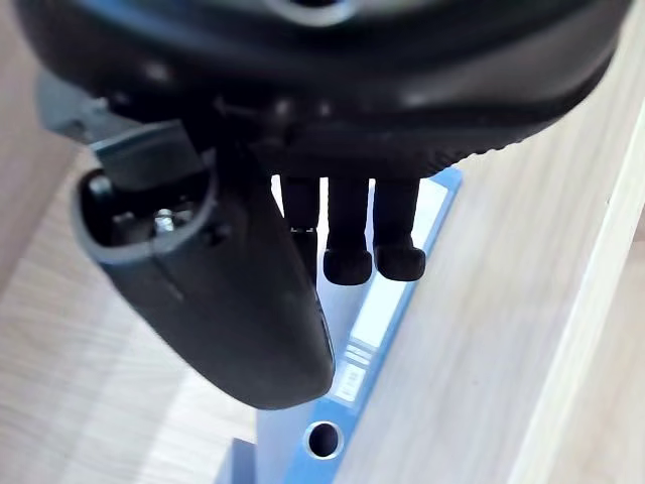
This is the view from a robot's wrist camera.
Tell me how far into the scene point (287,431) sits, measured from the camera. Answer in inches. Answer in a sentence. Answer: From the lens, point (287,431) is about 8.5 in away.
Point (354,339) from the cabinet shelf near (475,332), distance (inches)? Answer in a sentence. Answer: The distance from point (354,339) to the cabinet shelf near (475,332) is 2.7 in.
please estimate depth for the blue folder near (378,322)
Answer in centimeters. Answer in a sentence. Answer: Seen from the camera, the blue folder near (378,322) lies at a depth of 19.1 cm.
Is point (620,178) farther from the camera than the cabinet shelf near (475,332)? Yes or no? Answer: No
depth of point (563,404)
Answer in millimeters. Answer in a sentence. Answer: The distance between the lens and point (563,404) is 120 mm.
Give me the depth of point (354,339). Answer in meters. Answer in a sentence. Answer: Measured from the camera, point (354,339) is 0.189 m away.
